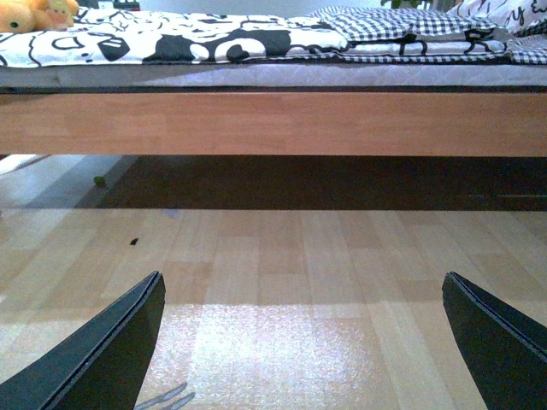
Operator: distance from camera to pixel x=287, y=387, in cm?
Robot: 60.9 centimeters
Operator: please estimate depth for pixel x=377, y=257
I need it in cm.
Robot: 93.4 centimeters
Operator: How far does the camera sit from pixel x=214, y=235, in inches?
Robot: 39.9 inches
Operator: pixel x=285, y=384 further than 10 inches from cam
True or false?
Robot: True
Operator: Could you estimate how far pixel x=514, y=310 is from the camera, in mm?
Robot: 81 millimeters
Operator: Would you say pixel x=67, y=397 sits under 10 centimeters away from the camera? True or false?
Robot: True
